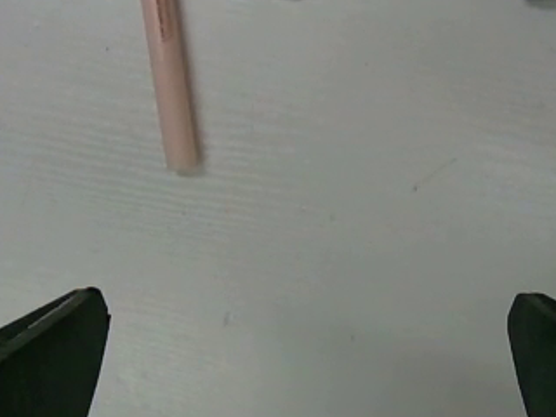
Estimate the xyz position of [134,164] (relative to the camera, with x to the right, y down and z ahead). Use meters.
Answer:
(-0.060, -0.019, 0.291)

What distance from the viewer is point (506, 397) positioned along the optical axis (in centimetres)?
28.1

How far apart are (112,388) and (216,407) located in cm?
4.8

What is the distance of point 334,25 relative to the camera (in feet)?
0.885

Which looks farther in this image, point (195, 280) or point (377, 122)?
point (195, 280)

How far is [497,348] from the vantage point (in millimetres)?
279

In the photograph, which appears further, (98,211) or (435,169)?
(98,211)

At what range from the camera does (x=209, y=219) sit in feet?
0.950

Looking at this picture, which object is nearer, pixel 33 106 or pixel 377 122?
pixel 377 122

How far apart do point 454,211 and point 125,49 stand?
15.0 centimetres

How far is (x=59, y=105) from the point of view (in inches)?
11.50

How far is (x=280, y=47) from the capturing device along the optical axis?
27.4cm

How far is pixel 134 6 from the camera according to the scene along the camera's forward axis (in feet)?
0.923

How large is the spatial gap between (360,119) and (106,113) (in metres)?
0.106

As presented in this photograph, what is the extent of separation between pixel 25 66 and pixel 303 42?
0.118 m

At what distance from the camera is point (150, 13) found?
27.3 cm

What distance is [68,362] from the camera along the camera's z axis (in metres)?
0.131

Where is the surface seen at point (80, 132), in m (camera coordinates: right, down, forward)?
(-0.083, -0.032, 0.292)

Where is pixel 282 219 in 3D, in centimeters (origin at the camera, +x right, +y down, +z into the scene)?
(0.2, 0.5, 28.5)

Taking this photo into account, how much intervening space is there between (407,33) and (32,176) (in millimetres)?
169

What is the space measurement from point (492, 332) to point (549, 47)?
116 mm
